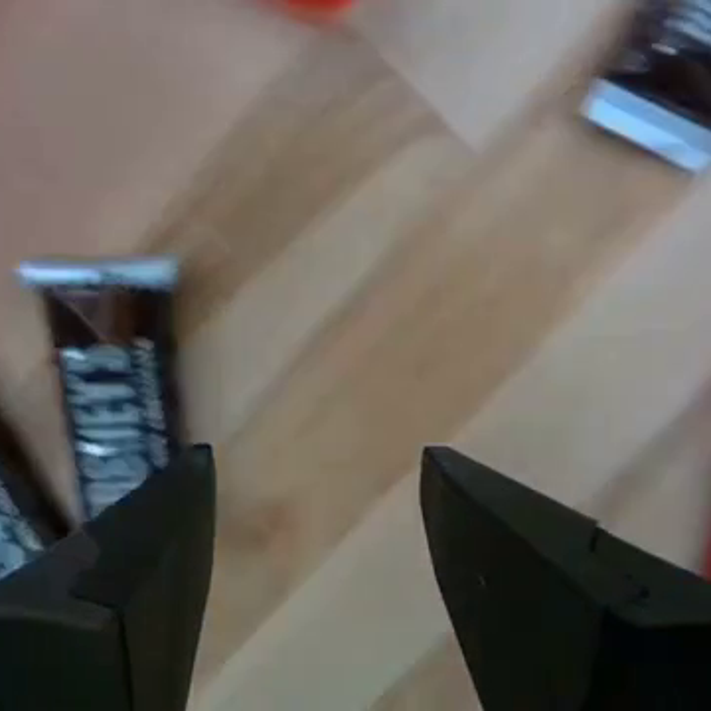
end effector to the dark brown bars at [99, 395] axial ... 1.3 inches
the dark brown bars at [99, 395] left/right from fingers ... 1.8 inches to the left
